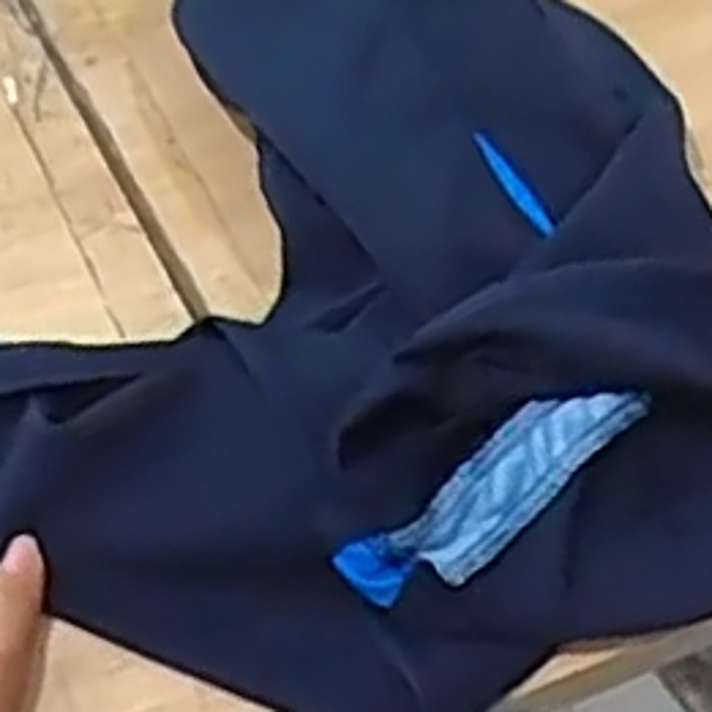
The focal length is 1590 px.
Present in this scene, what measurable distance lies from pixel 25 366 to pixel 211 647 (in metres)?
0.127

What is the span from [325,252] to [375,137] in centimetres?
5.1

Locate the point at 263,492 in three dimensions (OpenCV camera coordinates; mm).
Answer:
(-32, 47, 545)

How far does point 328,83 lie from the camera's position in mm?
645

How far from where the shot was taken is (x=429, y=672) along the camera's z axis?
0.524 m

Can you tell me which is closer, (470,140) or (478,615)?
(478,615)

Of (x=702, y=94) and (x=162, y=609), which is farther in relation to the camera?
(x=702, y=94)

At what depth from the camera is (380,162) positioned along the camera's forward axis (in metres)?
0.623

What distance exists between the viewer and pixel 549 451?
546 mm

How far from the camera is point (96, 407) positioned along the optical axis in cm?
55.6

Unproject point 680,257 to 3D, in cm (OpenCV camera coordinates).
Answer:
(12.0, -3.6, 60.0)

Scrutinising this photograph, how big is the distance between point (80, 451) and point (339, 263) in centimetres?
13.0

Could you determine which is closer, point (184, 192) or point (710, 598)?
point (710, 598)

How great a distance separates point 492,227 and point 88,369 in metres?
0.160

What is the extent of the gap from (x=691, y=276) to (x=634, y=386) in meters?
0.055

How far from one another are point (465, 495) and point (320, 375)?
0.240 ft

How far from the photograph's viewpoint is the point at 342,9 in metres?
0.666

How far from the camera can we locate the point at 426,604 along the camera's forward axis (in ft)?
1.736

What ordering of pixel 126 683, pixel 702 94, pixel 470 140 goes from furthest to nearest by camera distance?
1. pixel 702 94
2. pixel 470 140
3. pixel 126 683

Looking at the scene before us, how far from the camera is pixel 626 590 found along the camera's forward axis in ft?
1.789

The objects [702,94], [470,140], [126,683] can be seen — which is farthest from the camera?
[702,94]

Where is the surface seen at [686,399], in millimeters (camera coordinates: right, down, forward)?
(115, 15, 569)

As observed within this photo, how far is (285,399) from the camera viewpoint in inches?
22.17
